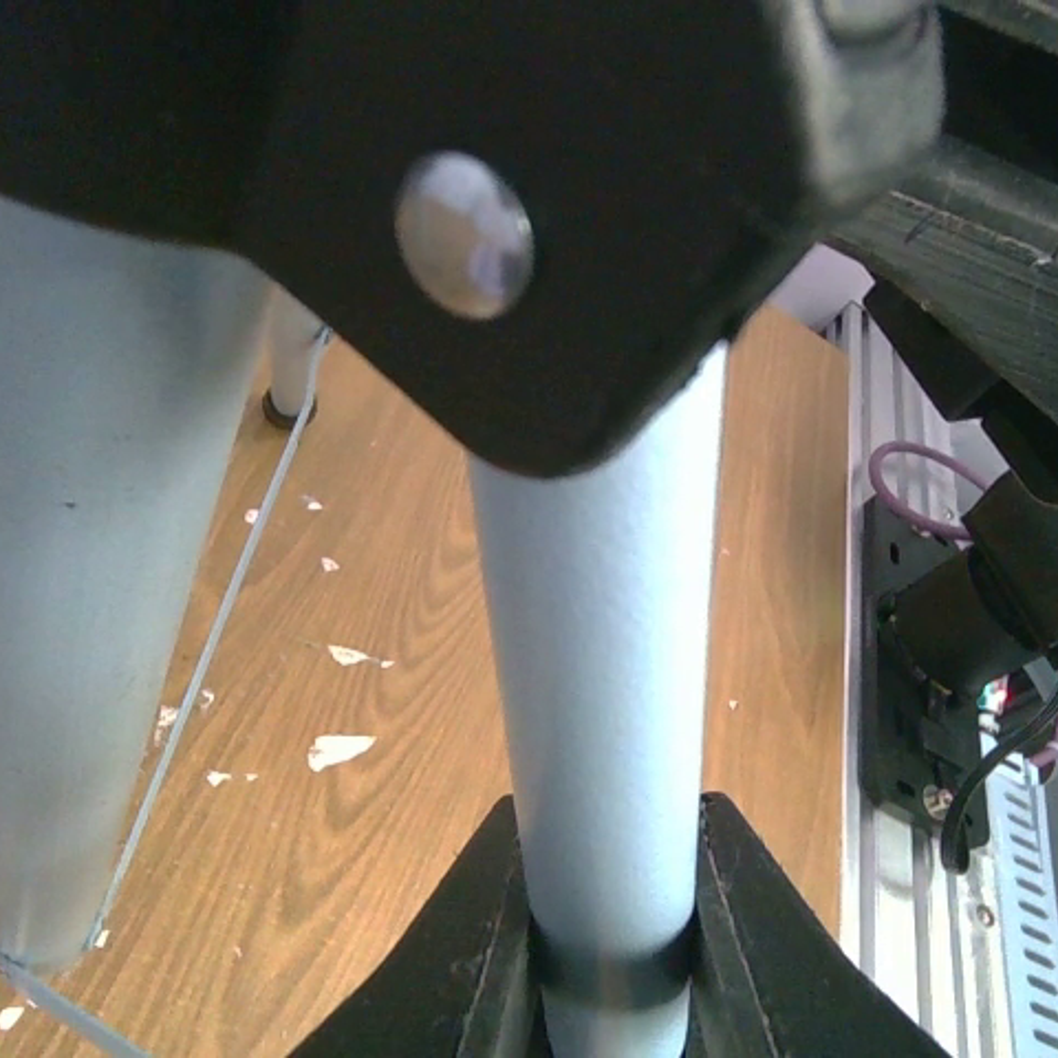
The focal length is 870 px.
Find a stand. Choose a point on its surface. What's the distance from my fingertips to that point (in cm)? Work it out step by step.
Where the fingertips would meet: pixel (618, 848), depth ≈ 9.5 cm
Stand: pixel (594, 662), depth ≈ 5.4 cm
Forward = object depth − fingertip depth = 5.4 − 9.5 = -4.1 cm
Right of the fingertips ≈ -0.2 cm
Down from the fingertips ≈ -2.6 cm
Distance = √(forward² + right² + down²) = √((-4.1)² + (-0.2)² + (-2.6)²) = 4.9 cm
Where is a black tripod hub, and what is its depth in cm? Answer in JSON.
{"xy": [549, 241], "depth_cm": 3.9}
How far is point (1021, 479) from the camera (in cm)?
13.3
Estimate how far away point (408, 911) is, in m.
0.264
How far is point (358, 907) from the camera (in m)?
0.257
